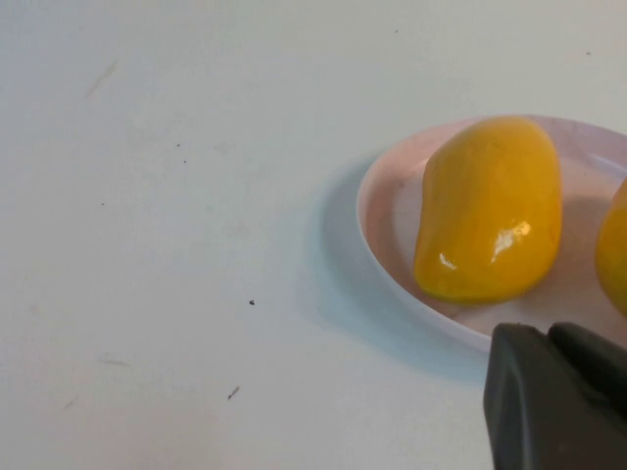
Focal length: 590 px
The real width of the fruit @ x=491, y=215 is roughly 2.4 inches.
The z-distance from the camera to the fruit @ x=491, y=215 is 9.7 inches.
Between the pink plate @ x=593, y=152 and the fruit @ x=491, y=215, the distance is 5.8 inches.
